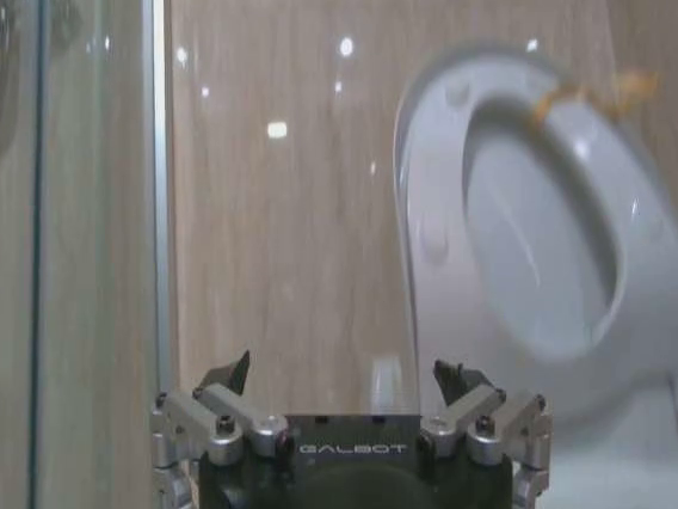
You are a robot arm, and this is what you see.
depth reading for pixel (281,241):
84.1 centimetres
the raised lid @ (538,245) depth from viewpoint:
58.5 centimetres
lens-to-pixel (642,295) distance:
50.1 centimetres
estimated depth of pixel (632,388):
49.8 centimetres
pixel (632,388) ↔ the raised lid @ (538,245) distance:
17.7 centimetres
